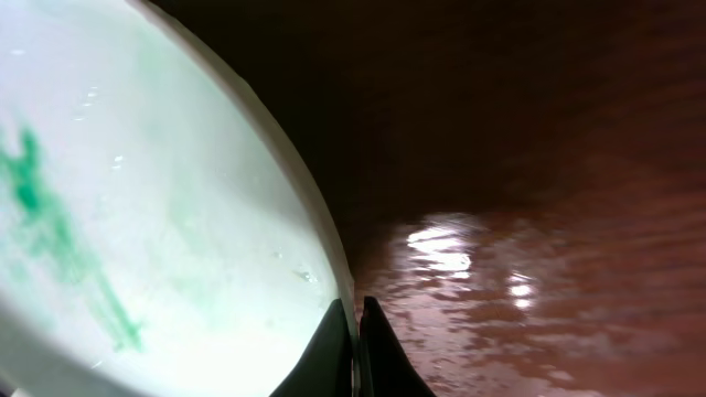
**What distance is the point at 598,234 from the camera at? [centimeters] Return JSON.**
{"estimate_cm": 9.3}

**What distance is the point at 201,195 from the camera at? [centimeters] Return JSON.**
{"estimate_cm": 10.8}

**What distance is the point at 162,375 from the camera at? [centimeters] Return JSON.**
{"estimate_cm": 14.0}

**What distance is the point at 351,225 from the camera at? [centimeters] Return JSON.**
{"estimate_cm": 11.3}

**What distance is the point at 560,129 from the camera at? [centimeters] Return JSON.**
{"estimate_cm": 8.7}

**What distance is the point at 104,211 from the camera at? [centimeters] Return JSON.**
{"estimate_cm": 12.7}

